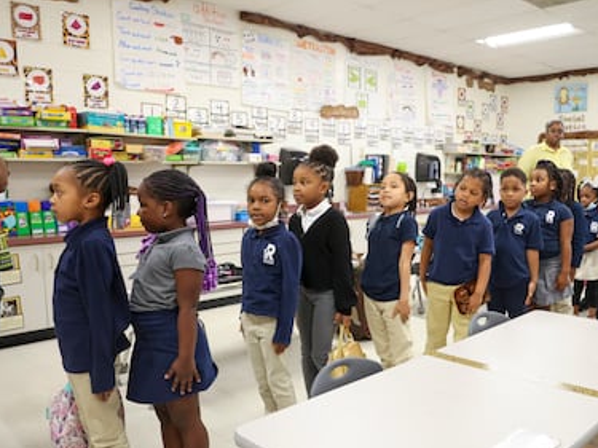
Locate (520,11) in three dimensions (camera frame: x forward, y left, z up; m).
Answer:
(5.65, -2.30, 2.21)

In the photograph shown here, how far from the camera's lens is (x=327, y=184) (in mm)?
2393

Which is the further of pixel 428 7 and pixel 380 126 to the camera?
pixel 380 126

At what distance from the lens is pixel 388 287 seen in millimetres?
2583

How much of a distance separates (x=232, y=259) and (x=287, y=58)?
7.85ft

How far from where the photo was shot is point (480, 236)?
8.70ft

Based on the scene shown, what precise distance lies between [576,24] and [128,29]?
4.97 meters

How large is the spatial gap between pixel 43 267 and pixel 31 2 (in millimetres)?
2070

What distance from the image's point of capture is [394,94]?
7.14 meters

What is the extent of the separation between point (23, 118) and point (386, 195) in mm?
2809

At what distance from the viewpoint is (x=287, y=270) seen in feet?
6.67

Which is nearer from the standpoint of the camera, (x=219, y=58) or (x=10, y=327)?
(x=10, y=327)

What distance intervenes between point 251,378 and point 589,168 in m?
7.45

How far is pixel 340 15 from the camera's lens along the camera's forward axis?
553 centimetres

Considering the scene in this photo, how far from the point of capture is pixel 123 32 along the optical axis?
445 cm

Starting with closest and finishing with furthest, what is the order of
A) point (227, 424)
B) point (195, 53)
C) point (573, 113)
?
point (227, 424) → point (195, 53) → point (573, 113)

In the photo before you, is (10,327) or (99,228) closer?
(99,228)

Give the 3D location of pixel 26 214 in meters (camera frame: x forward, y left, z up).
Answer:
(3.80, 2.10, 0.07)

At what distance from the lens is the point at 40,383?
3062 millimetres

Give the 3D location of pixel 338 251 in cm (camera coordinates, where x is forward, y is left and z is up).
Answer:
(229, -17, -12)

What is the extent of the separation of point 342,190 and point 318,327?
4.27 meters

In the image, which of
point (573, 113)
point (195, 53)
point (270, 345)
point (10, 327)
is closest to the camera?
point (270, 345)

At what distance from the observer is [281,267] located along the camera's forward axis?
2056mm
